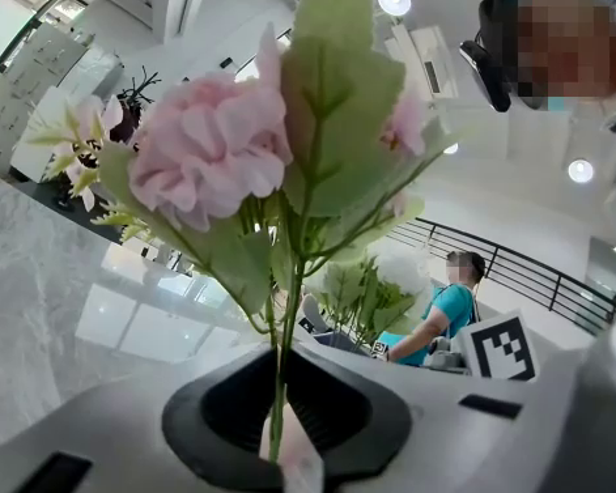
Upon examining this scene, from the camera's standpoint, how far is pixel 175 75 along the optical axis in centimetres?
180.5

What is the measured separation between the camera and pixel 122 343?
0.188m

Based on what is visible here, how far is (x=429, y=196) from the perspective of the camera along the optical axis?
5.021m

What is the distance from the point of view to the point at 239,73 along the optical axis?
97.34 inches

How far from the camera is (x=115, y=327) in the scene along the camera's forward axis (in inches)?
7.82

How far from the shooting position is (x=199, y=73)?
2.004 meters

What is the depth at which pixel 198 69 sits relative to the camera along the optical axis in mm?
1966
